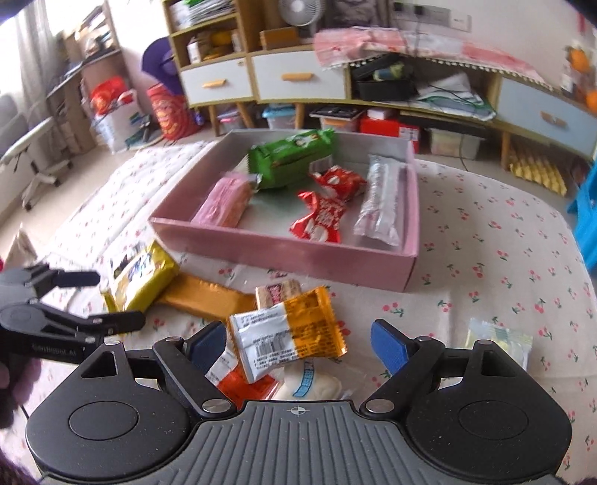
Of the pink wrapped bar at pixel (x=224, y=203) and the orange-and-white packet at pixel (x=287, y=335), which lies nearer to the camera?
orange-and-white packet
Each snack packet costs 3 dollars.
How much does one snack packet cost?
3 dollars
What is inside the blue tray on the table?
The tray on the table is pink, not blue, and it holds several wrapped packets.
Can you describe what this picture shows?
A black gripper faces a table with a floral cloth, where wrapped packets lie in and in front of a pink tray, with another black robotic device at the left and desks and shelves behind.
